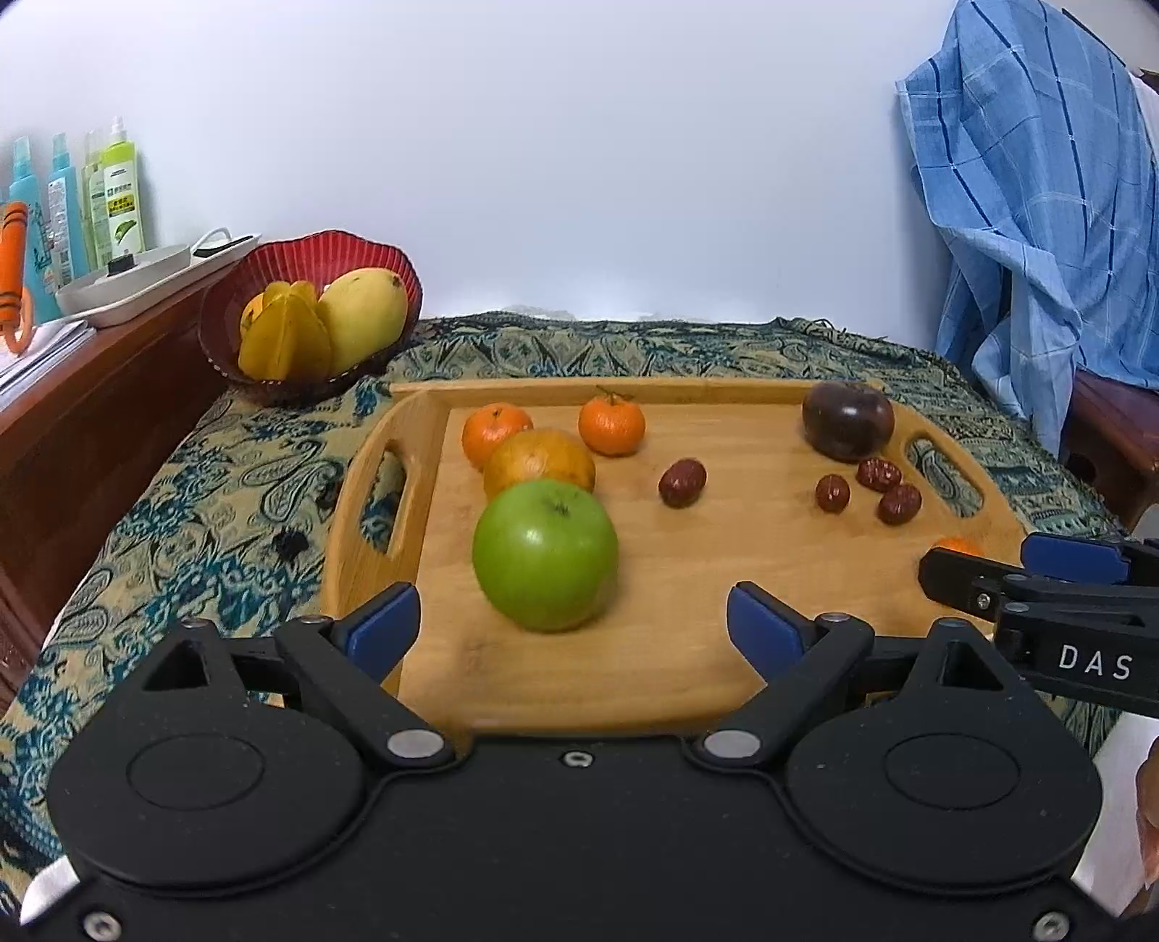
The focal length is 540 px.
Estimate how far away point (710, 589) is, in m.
0.246
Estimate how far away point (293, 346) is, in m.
0.384
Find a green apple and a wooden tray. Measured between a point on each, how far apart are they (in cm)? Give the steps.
Green apple: at (545, 551), depth ≈ 19.8 cm
Wooden tray: at (658, 662), depth ≈ 21.2 cm
Difference in the image plane ≈ 6.8 cm
Depth difference = 21.2 - 19.8 = 1.4 cm
Distance = √(difference in the image plane² + depth difference²) = √(6.8² + 1.4²) = 6.9 cm
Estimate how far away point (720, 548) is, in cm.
26.9
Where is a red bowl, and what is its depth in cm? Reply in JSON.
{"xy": [316, 259], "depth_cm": 51.9}
